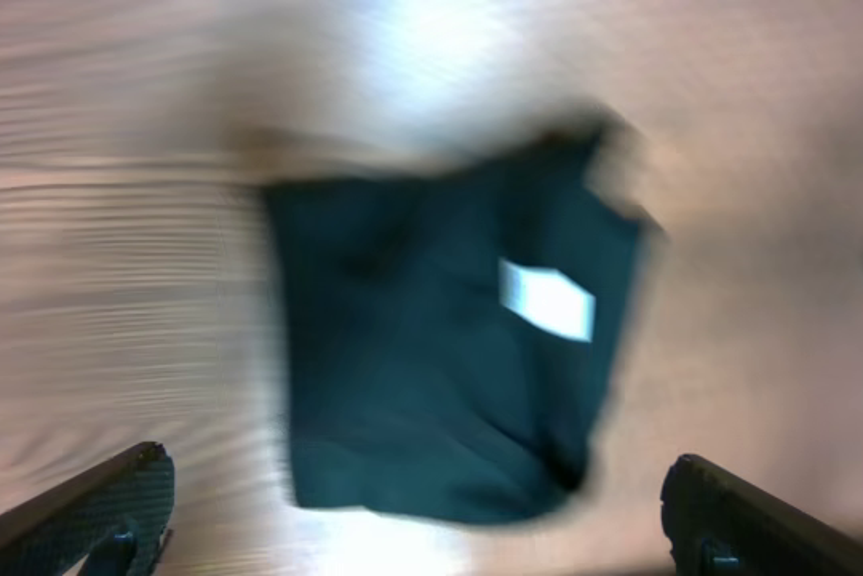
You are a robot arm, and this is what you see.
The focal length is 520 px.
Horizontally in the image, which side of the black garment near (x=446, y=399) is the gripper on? left
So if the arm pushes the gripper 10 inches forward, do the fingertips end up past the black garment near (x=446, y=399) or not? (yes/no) Yes.
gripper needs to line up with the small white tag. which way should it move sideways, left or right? right
